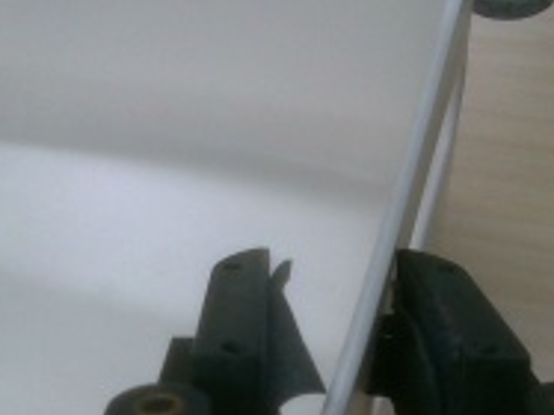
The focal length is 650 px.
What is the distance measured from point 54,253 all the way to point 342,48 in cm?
14.1

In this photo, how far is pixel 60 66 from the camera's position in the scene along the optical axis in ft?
0.902

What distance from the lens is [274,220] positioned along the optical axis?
0.845 feet

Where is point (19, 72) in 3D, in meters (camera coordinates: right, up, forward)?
(-0.111, 0.058, 0.283)

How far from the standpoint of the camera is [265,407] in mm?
75

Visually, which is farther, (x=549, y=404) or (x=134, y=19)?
(x=134, y=19)

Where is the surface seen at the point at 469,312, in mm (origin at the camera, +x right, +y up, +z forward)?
(24, -13, 80)

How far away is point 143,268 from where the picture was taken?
0.838 feet

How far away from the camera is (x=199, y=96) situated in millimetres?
263

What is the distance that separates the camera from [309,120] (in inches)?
9.93

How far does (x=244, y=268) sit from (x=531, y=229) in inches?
7.07

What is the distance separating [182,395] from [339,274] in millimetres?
176

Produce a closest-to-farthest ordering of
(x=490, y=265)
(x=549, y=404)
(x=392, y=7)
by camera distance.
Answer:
(x=549, y=404)
(x=392, y=7)
(x=490, y=265)

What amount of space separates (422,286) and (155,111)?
204mm

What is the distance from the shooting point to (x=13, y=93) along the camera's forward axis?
0.288 meters

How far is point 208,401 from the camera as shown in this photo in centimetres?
6.9

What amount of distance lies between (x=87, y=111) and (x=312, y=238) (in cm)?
11.5

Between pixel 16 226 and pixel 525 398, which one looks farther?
pixel 16 226

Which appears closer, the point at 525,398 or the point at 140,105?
the point at 525,398

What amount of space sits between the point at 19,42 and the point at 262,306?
0.231 metres

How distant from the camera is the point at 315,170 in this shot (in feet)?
0.858

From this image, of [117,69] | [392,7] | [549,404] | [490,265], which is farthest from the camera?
[117,69]

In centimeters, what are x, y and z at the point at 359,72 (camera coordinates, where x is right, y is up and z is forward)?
(3.0, 4.8, 23.4)
